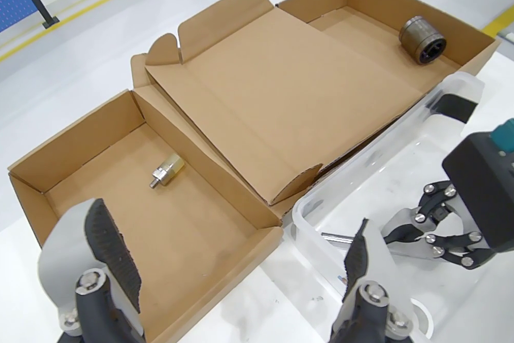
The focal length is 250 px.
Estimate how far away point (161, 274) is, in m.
0.31
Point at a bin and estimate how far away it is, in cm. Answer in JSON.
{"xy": [312, 200], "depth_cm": 24.3}
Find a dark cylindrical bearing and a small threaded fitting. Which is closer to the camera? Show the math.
Dark cylindrical bearing: at (423, 41), depth ≈ 39.6 cm
Small threaded fitting: at (167, 171), depth ≈ 35.2 cm
Depths: 35.2 < 39.6
Closer to the camera: small threaded fitting
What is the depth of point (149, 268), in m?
0.32
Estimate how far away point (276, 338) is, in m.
0.27
